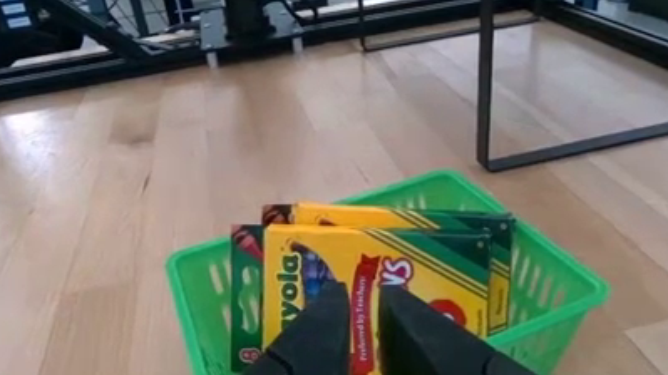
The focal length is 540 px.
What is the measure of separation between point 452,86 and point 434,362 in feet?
1.62

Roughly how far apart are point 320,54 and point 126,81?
0.777 feet

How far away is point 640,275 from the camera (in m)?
0.29

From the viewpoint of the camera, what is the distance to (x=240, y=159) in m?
0.45

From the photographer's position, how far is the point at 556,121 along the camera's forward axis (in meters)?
0.45

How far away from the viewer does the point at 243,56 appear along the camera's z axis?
0.68 metres

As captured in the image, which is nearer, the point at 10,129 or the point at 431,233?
the point at 431,233

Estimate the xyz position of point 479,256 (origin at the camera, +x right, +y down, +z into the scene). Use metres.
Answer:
(0.060, 0.029, 0.226)

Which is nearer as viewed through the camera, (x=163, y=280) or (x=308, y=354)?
(x=308, y=354)

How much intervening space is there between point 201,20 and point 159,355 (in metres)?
0.56

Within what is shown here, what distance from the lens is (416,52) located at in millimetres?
635

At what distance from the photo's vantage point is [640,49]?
55.4cm

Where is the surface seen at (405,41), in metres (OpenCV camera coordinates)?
(0.087, -0.177, 0.675)

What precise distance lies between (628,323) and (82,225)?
0.35 metres

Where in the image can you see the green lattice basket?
[546,310]

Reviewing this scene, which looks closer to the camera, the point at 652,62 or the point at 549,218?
the point at 549,218

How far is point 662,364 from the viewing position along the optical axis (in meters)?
0.24

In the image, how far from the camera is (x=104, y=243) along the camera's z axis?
364 millimetres
